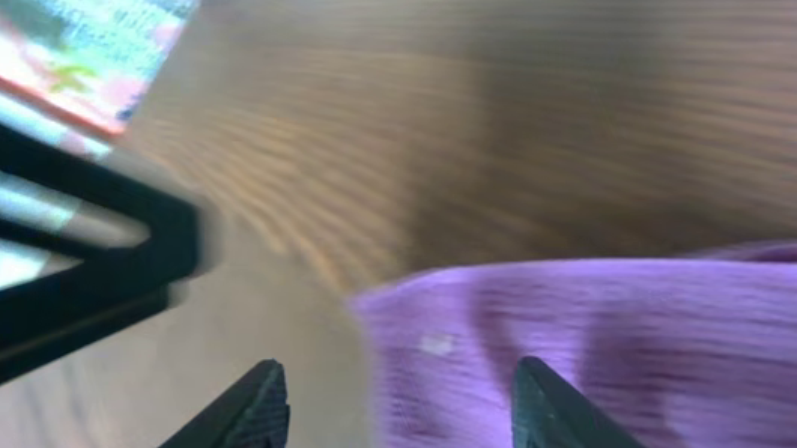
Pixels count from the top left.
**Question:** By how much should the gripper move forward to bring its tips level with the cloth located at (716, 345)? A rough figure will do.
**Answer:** 3 centimetres

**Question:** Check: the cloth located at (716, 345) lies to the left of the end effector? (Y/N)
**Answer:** N

